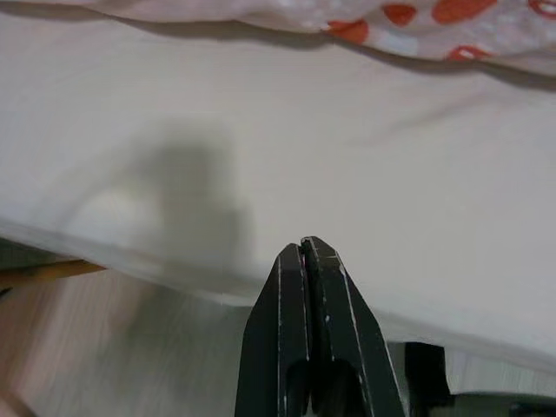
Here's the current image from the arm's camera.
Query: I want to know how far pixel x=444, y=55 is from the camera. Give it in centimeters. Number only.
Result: 25.1
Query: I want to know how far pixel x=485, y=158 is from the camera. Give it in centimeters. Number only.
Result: 25.6
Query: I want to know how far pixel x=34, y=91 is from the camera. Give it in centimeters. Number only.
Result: 27.3
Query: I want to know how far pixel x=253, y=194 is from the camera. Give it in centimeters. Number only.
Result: 25.8
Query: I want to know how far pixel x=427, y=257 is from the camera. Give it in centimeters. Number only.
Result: 24.9
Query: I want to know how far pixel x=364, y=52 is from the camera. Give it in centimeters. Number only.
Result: 26.5
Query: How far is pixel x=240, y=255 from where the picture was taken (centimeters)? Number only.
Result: 25.6
